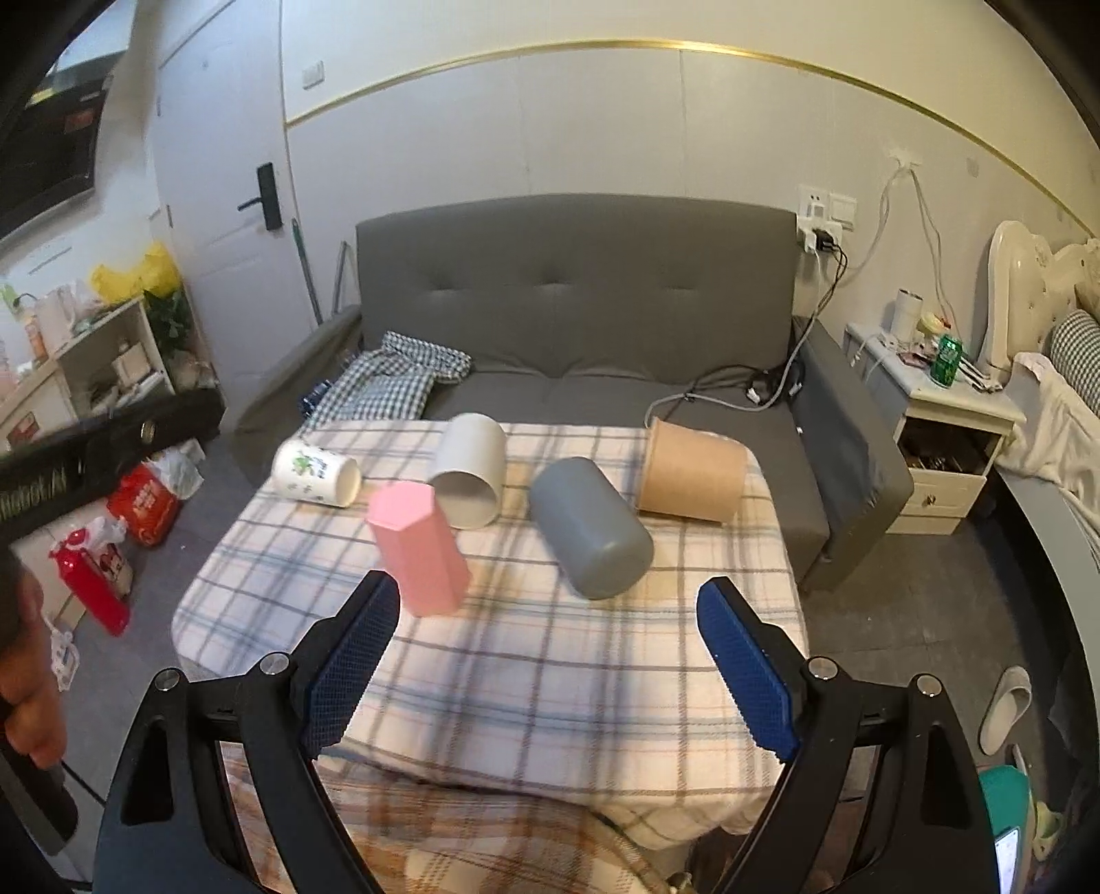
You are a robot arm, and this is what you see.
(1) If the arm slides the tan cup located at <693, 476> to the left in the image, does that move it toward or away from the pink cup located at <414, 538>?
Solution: toward
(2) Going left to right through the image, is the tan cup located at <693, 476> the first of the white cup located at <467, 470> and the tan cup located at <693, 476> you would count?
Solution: no
